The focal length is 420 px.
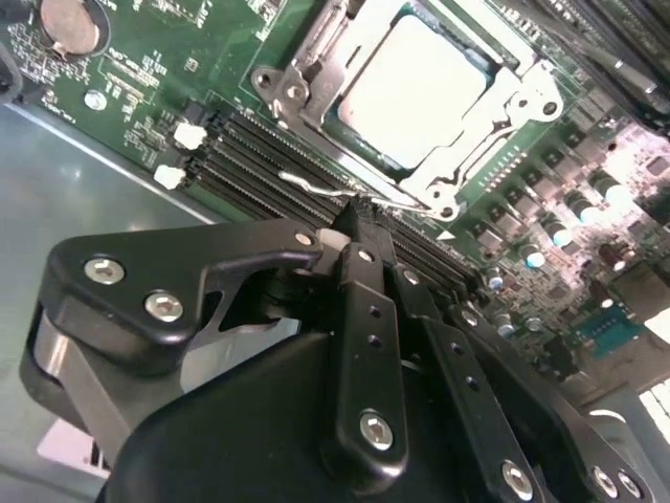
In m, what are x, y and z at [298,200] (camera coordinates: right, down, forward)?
(-0.015, -0.022, 0.183)

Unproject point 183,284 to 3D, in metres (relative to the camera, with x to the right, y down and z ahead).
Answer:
(-0.027, 0.006, 0.076)

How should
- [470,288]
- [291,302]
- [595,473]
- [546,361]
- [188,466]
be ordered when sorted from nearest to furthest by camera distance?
[188,466] → [595,473] → [291,302] → [470,288] → [546,361]

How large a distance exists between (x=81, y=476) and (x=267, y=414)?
6.2 cm

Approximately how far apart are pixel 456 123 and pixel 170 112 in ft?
0.371

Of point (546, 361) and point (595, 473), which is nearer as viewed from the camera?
point (595, 473)

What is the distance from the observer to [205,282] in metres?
0.081

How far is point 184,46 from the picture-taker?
15.3 cm

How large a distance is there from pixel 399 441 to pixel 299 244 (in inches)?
2.26

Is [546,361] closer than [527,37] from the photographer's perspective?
No

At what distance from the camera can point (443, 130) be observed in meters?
0.157

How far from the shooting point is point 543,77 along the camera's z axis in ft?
0.489

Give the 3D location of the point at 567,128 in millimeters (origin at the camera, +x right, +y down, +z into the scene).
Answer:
(92, -47, 161)

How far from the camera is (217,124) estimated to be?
0.155 meters

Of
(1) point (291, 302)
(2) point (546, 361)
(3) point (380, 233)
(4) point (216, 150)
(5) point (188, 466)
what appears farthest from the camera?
(2) point (546, 361)

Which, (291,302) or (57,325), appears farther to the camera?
(291,302)

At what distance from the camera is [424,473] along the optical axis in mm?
66

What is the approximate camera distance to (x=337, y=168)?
0.175 m

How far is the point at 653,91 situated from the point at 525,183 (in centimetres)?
5.3

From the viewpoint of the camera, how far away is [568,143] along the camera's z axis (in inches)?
6.39

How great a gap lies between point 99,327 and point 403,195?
0.448ft

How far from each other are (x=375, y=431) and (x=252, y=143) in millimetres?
135

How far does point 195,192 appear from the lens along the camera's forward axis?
0.183 metres
